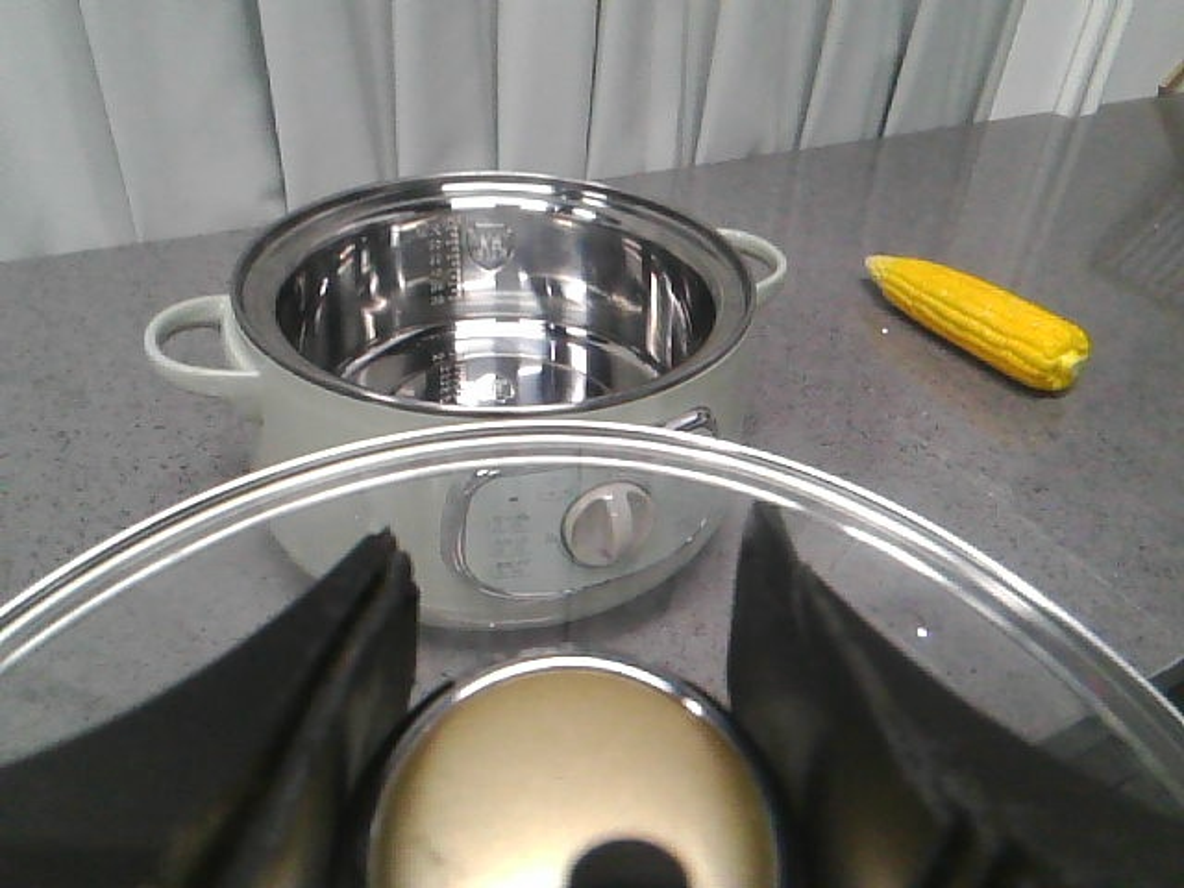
1. Planning a pinch grasp: is the yellow corn @ [1029, 343] narrower than the 2 centimeters finger gap? Answer in JSON.
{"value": false}
2. Can I get the width of the round knob @ [611, 518], in cm? Answer in JSON.
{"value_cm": 3.9}
3. Say which is more distant from the camera: the round knob @ [611, 518] or the pot @ [417, 304]. Answer in JSON.
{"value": "pot"}
4. Let me know the length of the yellow corn @ [1029, 343]. Report lengths in cm. Answer in JSON.
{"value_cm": 17.7}
